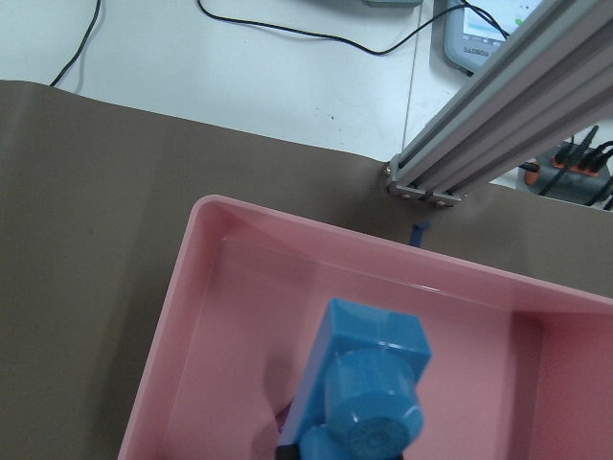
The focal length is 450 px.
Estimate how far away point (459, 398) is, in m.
0.39
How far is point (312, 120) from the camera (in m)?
0.54
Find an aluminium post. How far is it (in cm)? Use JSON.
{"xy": [498, 115], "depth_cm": 25.8}
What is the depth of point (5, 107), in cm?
38.7
